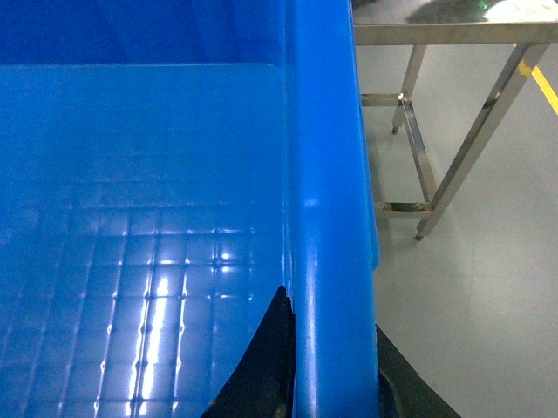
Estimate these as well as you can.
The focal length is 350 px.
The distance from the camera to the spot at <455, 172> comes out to 0.948m.
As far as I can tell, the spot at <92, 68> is 0.291m from the camera.
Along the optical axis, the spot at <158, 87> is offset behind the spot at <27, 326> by 0.062m.
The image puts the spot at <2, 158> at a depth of 0.254m.
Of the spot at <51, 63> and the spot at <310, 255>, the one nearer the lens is the spot at <310, 255>.
